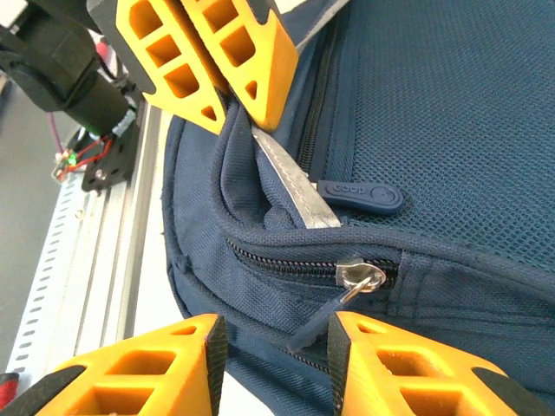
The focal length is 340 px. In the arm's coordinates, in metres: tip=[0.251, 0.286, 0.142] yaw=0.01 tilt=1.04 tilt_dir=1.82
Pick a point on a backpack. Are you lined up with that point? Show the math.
Backpack: pixel (469, 229)
Spot straight below the gripper: (303, 345)
Offset right in the image ≈ 0.056 m
Offset up in the image ≈ 0.033 m
Image right, in the arm's axes = (cos(yaw), sin(yaw)) = (cos(0.01), sin(0.01)) = (1.000, 0.010)
Image up, in the arm's axes = (-sin(yaw), cos(yaw)) = (-0.010, 1.000)
Move = offset right × image right + offset up × image up = 0.056 × (1.000, 0.010) + 0.033 × (-0.010, 1.000) = (0.056, 0.034) m
New position = tip + move = (0.251, 0.286) + (0.056, 0.034) = (0.307, 0.320) m
Length of the move = √(0.056² + 0.034²) = 0.066 m
Lined up (within 0.02 m)? 0.066 ≥ 0.02, so no
